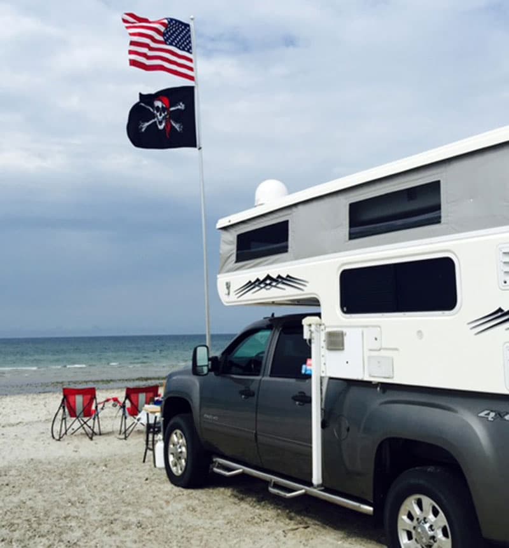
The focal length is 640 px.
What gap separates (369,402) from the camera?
439cm

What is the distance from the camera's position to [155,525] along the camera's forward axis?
18.0ft

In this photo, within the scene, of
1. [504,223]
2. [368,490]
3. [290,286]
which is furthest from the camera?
[290,286]

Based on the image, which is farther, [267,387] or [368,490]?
[267,387]

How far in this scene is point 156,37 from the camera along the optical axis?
1009 cm

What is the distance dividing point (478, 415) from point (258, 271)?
256 centimetres

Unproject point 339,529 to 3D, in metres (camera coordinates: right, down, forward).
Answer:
(0.69, 2.08, 5.22)

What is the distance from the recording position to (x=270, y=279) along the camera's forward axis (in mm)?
5566

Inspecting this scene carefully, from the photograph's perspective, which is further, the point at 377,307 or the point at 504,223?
the point at 377,307

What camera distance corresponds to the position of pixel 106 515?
19.1ft

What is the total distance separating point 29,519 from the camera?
574 centimetres

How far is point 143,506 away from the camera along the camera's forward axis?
6.07 metres

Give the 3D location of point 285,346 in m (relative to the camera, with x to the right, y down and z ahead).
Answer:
(0.27, 0.62, 5.51)

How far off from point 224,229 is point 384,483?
292 centimetres

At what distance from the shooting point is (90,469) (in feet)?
25.6

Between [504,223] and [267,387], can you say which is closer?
[504,223]

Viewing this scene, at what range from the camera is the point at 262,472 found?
5543 mm

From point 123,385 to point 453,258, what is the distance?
24387 mm

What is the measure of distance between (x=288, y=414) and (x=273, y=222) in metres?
1.64

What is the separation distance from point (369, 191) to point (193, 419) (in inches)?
127

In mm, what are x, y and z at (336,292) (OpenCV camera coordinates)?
(613, 140, 4789)

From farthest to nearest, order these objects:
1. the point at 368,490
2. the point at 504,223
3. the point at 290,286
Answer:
1. the point at 290,286
2. the point at 368,490
3. the point at 504,223

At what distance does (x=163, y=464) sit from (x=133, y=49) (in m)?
6.21
